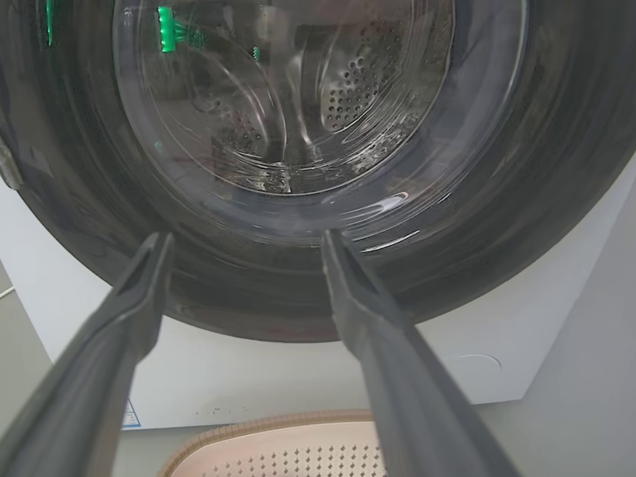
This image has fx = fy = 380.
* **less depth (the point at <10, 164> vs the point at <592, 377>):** The point at <10, 164>
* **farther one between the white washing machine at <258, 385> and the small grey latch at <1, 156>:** The white washing machine
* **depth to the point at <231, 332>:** 36.2 centimetres
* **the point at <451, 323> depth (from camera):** 45.8 centimetres
